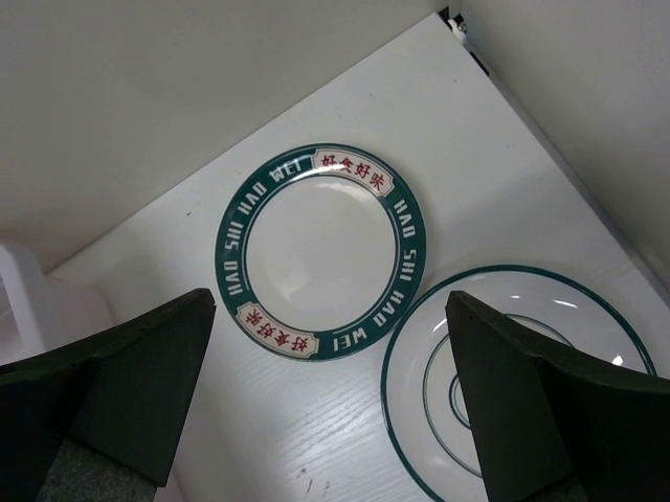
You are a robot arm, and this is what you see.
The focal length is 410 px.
Query: Of the two, pixel (90, 458) and pixel (69, 301), which is closest to the camera?
Result: Pixel (90, 458).
Query: Of pixel (309, 132) and pixel (545, 313), which one is farther from the camera?
Result: Pixel (309, 132).
Query: Is it pixel (109, 322) or pixel (437, 460) that's farther from the camera?
Result: Pixel (109, 322).
Query: Please report the distance between the lens and pixel (227, 406).
Result: ~34.5 cm.
Query: Find the distance between pixel (309, 132) and pixel (227, 406).
Result: ~24.9 cm.
